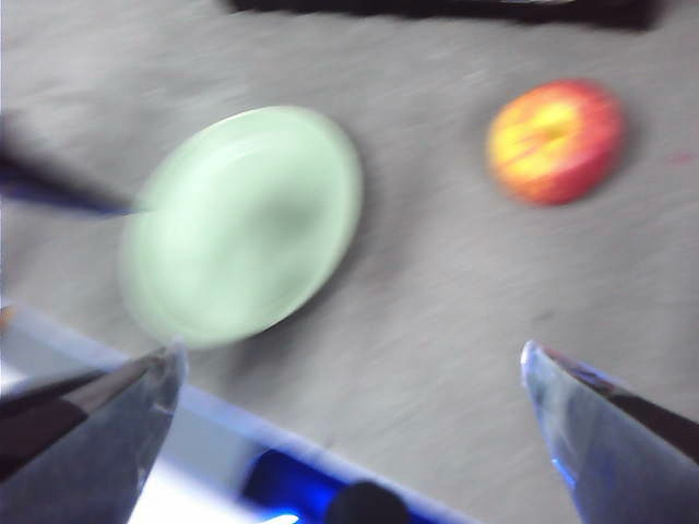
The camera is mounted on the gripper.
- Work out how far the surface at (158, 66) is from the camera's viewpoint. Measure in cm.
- 53.2 centimeters
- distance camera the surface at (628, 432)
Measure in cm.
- 7.1 centimeters
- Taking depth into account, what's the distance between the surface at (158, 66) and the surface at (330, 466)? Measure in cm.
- 44.7 centimeters
